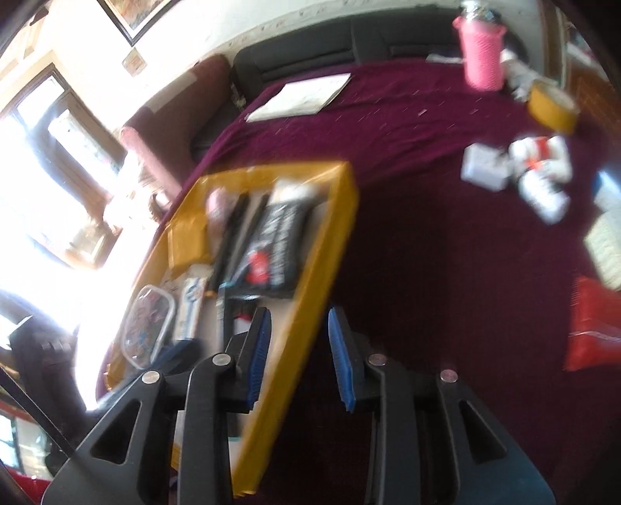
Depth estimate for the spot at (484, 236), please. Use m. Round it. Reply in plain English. Along the camera's viewing axis, the spot at (484, 236) is 0.16 m out.
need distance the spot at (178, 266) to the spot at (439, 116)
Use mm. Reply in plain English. The spot at (178, 266) and the spot at (439, 116) sit about 404 mm from each other.
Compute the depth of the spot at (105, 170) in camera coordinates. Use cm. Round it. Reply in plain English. Seen from the camera, the spot at (105, 170) lies at a depth of 210 cm.
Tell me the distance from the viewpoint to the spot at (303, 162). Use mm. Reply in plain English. From the lens, the spot at (303, 162) is about 307 mm away.
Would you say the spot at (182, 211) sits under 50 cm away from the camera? yes
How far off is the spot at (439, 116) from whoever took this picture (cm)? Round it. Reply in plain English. In this image, the depth of the spot at (439, 116) is roughly 26 cm.
